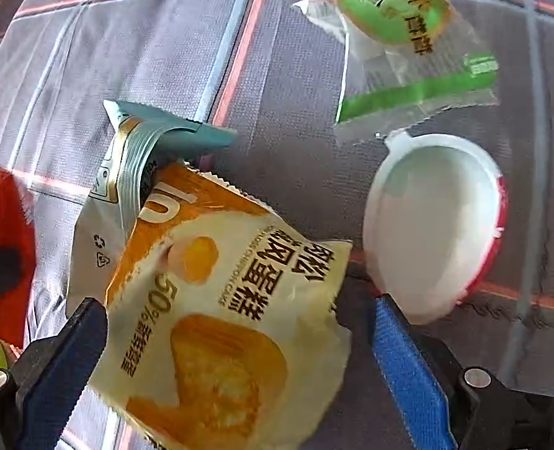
i need the depth for pixel [487, 51]
Measure in millimeters. Answer in a sentence.
It's roughly 137 millimeters from the lens.
Say how far pixel [234, 197] is from pixel [120, 371]. Measure in millimeters. Answer in a sentence.
I'd say 77 millimeters.
which is nearer, pixel [358, 11] or pixel [74, 441]
Answer in a sentence.
It's pixel [358, 11].
need distance pixel [74, 441] to pixel [182, 418]
Measure in millimeters. Tell me briefly.
approx 124 millimeters
Tell which is farther away: pixel [182, 418] or pixel [234, 197]. Answer in a sentence.
That's pixel [234, 197].
